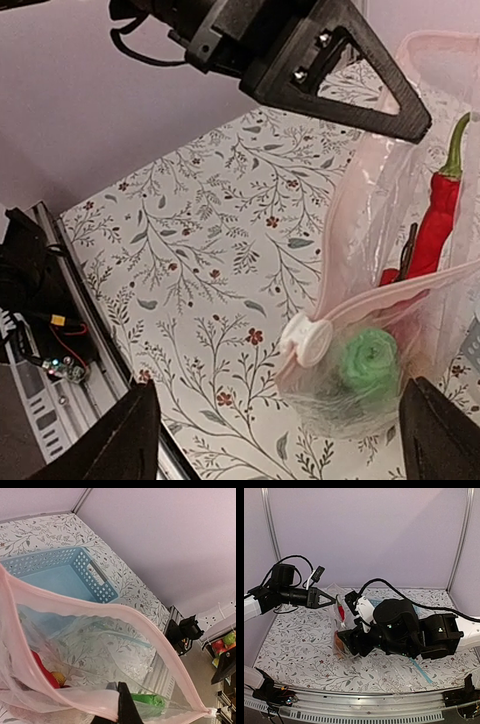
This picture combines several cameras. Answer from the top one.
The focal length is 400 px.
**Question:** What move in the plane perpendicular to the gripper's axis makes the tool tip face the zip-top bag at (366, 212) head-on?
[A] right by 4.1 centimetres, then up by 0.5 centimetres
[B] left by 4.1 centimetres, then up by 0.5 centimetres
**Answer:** A

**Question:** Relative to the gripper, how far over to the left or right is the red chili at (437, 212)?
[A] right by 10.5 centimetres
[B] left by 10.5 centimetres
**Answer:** A

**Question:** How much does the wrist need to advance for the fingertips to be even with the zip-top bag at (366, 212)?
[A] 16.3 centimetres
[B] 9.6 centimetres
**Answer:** B

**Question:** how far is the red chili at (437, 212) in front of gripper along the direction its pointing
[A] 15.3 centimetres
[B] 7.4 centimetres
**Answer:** A

